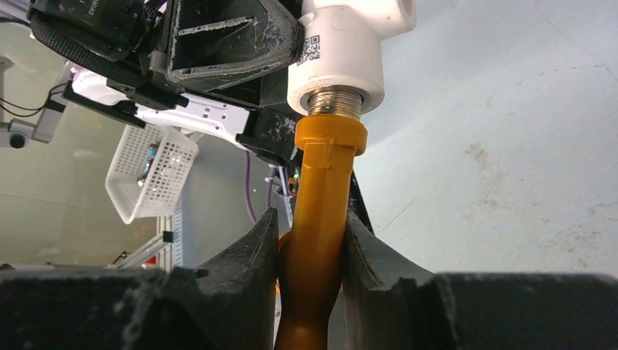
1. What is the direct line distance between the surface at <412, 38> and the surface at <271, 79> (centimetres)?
38.7
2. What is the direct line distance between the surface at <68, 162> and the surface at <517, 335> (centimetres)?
160.3
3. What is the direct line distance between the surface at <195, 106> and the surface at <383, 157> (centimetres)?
28.4
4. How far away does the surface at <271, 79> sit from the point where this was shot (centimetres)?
18.5
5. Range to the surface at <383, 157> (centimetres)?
46.4
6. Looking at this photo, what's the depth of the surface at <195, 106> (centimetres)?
45.3
